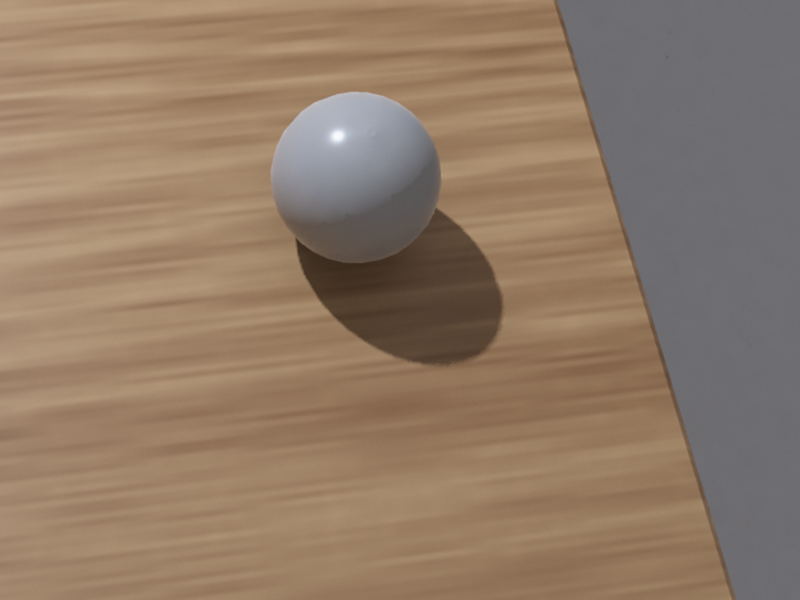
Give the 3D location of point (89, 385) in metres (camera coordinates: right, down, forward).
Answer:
(-0.076, 0.021, 0.829)

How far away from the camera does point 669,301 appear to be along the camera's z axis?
1.655m

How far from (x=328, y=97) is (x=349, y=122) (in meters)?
0.017

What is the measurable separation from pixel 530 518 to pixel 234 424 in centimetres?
7.7

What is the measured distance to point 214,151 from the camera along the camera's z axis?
869mm

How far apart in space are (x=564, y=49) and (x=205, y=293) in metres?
0.127

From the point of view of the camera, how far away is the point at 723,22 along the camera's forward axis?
1.745 meters

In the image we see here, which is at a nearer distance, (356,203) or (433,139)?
(356,203)

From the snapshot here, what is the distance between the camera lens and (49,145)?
861mm

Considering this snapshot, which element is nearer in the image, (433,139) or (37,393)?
(37,393)

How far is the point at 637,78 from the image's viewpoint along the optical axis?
1717 millimetres

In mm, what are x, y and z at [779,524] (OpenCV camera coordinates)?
(180, 107, 1605)

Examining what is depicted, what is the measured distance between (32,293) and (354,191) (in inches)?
3.33

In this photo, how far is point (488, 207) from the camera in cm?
87.6

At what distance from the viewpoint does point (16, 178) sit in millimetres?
854

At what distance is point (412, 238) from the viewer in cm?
84.3
